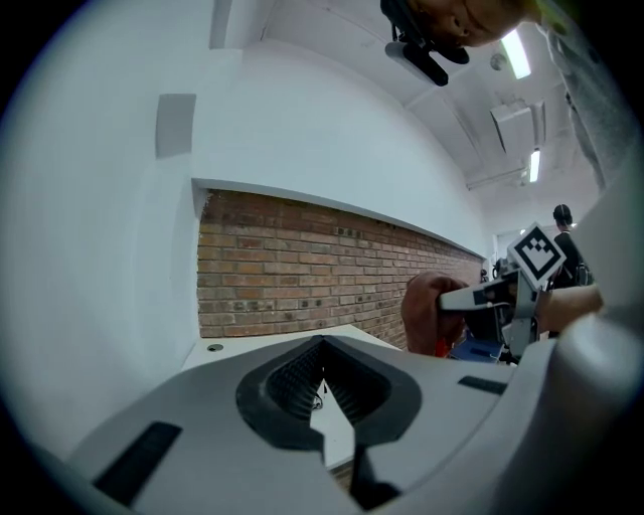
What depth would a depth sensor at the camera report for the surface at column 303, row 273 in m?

0.802 m

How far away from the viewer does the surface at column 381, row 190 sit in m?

0.933 m

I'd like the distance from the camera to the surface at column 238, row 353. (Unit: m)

0.487 m

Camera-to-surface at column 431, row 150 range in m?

1.548 m

